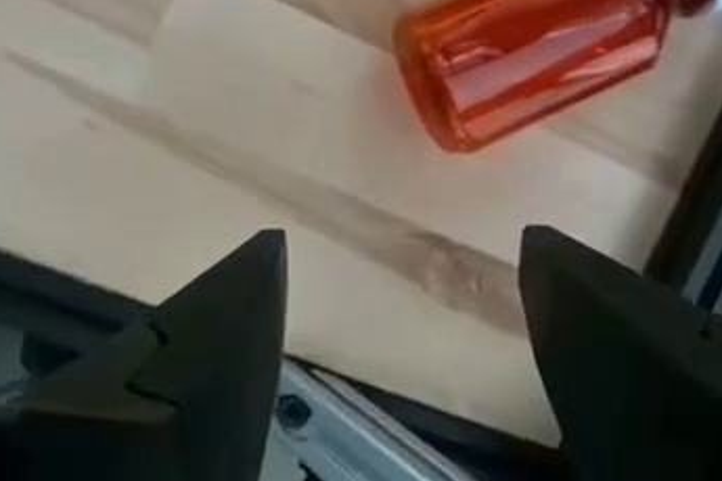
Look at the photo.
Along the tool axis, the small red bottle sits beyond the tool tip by 94 mm.
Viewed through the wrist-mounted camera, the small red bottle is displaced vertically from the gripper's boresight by 17 mm up.
